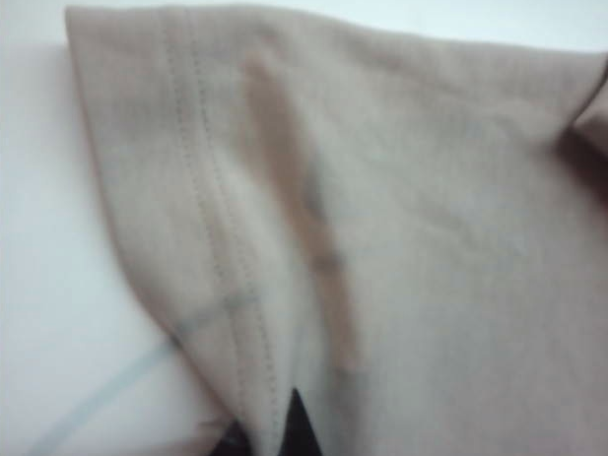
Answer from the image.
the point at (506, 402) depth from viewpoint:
0.122 m
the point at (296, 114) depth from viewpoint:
0.119 m
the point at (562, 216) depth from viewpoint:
0.134 m
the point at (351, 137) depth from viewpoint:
0.123 m
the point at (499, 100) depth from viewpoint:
0.135 m
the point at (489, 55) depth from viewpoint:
0.135 m
